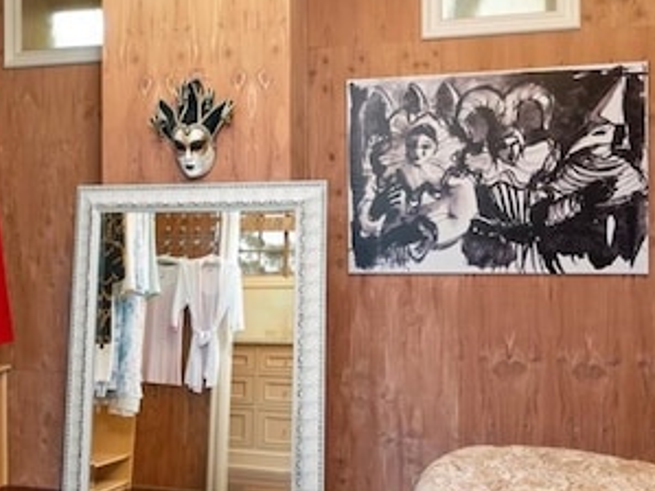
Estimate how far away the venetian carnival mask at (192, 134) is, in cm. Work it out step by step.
Opposite edges: (213, 90), (181, 173)
Physical size ≈ 32.7 cm
Apparent size = sqrt((213 - 181)^2 + (173 - 90)^2) = 89 px
Focal length ≈ 660 px
Depth = focal length * physical size / apparent size = 660 * 32.7 / 89 = 242.5 cm
